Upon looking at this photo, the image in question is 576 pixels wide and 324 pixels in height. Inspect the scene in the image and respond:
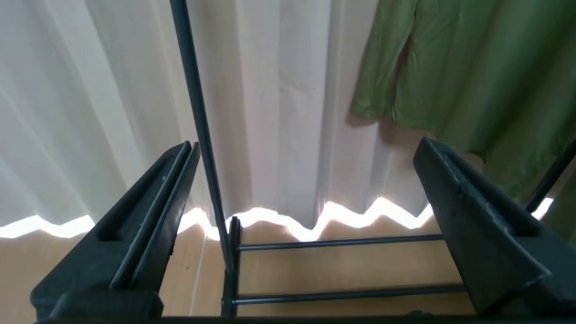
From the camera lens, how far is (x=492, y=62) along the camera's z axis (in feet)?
1.531

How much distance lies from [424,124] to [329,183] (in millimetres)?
351

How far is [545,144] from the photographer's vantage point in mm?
478

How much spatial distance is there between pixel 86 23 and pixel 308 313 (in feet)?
2.643

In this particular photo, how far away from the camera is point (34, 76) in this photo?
630 millimetres

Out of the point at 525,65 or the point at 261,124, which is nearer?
the point at 525,65

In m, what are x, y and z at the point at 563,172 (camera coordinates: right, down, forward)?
(0.482, 0.018, 0.520)

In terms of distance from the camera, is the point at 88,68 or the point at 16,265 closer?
the point at 88,68

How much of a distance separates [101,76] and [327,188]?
2.118ft

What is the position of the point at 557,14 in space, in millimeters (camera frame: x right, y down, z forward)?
(368, -202, 408)

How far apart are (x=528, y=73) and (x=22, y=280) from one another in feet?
4.227

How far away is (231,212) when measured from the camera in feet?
3.125

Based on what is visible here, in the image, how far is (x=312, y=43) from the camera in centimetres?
56.2

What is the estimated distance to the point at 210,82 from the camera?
658mm

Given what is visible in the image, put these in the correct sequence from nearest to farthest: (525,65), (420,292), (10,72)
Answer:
(525,65) → (10,72) → (420,292)

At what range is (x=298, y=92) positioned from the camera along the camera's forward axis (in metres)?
0.644

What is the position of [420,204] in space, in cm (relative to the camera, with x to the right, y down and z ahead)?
(40.8, 13.1, 92.0)

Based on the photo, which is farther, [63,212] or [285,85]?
[63,212]

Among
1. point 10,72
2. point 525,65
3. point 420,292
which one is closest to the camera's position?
point 525,65

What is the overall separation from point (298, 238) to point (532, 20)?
73.6 cm

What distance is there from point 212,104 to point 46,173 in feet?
1.702

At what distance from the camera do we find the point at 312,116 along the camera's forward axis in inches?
26.16

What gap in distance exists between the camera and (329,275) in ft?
2.726
